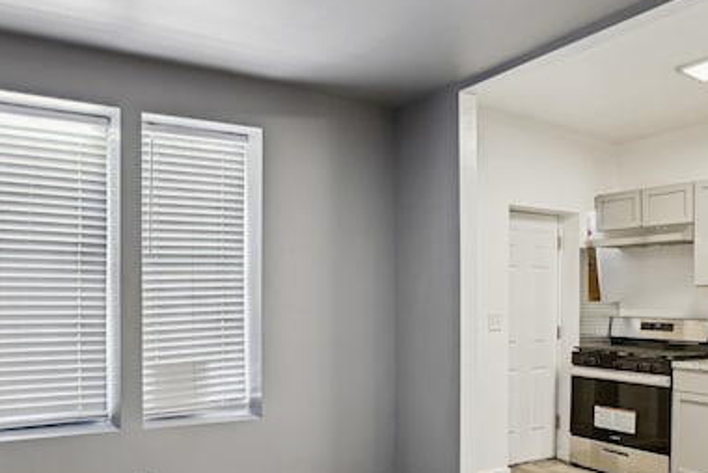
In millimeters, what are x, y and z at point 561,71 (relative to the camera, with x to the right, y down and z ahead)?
(1249, -992, 4166)

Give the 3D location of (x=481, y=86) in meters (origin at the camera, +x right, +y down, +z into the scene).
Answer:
(0.73, -0.86, 3.91)

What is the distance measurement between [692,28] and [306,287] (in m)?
2.43

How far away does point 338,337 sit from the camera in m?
4.03

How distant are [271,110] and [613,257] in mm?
3428

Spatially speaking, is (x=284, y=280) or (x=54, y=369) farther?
(x=284, y=280)

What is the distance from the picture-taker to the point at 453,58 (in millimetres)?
3578

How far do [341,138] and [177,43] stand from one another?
1284mm

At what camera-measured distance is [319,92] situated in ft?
13.3

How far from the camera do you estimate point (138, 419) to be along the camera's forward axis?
3.22m

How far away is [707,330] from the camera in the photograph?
511 centimetres

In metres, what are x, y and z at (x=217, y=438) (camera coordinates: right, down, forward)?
(-0.79, 1.16, 3.48)

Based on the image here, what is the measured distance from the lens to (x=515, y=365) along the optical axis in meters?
5.12

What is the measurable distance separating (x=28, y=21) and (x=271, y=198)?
5.16ft

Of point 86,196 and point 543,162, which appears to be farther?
point 543,162

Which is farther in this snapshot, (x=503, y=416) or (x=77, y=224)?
(x=503, y=416)

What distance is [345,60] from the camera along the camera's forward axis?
355 centimetres

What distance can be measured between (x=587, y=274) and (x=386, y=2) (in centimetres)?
355

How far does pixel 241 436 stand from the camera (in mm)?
3567

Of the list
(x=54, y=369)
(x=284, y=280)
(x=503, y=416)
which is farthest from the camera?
(x=503, y=416)

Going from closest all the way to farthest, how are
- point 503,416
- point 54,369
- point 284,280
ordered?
1. point 54,369
2. point 284,280
3. point 503,416

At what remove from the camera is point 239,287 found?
3804 millimetres

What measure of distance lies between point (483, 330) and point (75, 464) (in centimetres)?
297
